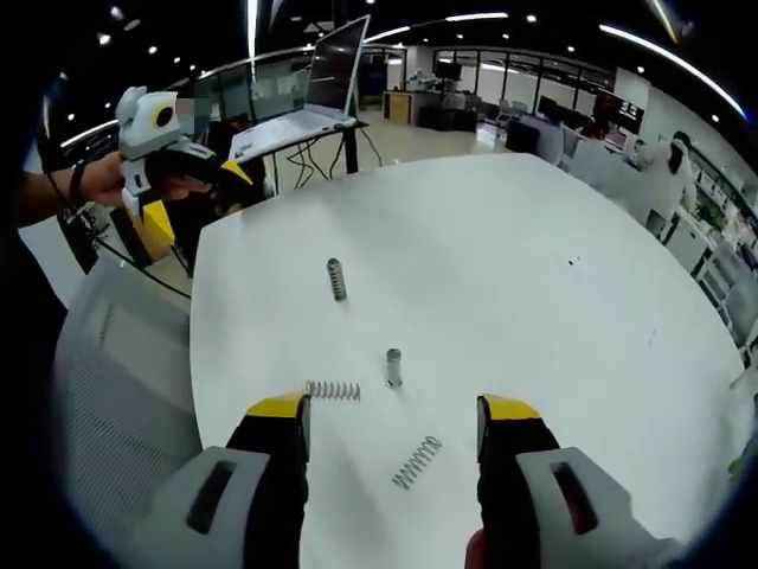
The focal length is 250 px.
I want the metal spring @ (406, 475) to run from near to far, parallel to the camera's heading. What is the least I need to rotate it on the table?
About 40°

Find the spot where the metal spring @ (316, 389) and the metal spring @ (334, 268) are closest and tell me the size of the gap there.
About 4.1 inches

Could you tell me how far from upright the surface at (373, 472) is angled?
About 90°

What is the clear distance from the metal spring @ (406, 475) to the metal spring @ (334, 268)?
About 7.2 inches

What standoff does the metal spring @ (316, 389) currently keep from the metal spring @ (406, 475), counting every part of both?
About 2.8 inches

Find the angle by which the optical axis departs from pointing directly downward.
About 44°

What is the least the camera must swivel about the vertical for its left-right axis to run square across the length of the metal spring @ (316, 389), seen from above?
About 85°

